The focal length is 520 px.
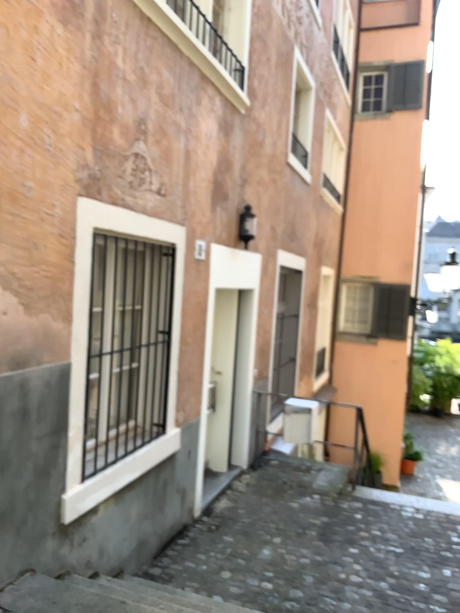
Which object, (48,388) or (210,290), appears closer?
(48,388)

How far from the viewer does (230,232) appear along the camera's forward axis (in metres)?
4.86

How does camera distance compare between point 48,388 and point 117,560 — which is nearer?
point 48,388

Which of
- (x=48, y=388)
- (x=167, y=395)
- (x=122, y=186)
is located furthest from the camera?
(x=167, y=395)

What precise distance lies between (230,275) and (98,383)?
194 cm

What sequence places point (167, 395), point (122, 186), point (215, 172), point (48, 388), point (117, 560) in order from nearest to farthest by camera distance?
point (48, 388) < point (122, 186) < point (117, 560) < point (167, 395) < point (215, 172)

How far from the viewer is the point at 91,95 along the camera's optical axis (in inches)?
108

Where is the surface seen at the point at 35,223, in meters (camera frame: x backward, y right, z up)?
(-2.41, -0.91, 0.38)

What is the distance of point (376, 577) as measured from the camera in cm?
377

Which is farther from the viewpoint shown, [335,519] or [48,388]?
[335,519]

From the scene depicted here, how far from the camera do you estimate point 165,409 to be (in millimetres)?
3926

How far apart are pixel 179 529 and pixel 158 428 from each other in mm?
1004

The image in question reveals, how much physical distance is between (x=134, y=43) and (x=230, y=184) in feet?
6.00

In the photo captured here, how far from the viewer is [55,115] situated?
2477mm

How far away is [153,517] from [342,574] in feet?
4.75

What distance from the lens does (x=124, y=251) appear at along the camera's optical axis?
366 cm

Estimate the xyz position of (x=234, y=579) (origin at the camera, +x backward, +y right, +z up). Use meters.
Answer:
(-3.65, 0.03, -1.94)

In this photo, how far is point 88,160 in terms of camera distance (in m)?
2.76

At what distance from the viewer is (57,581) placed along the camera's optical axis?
8.40 ft

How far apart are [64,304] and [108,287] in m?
0.89

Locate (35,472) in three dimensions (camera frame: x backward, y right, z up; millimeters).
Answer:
(-2518, -950, -814)

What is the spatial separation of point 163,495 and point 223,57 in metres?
3.67

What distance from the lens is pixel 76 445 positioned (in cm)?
282
